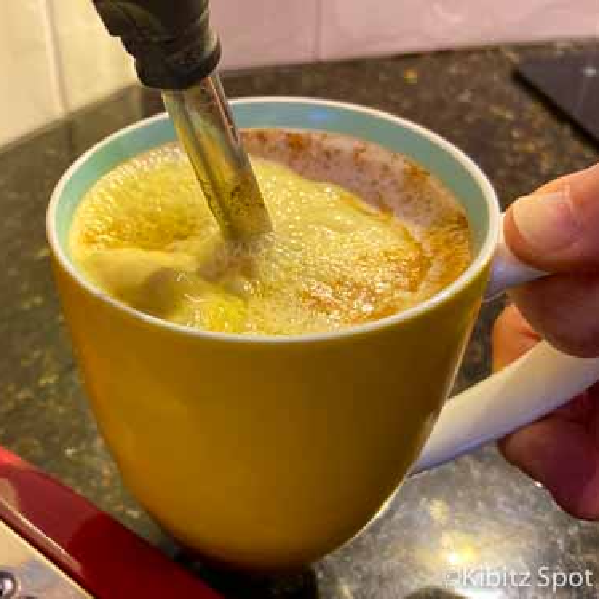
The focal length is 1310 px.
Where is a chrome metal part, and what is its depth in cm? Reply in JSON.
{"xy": [219, 158], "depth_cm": 24.9}
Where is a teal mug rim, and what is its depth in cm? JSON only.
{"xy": [321, 122], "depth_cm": 28.2}
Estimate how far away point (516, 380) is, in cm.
27.3
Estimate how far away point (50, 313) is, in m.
0.37
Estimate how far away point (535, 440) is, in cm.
30.9
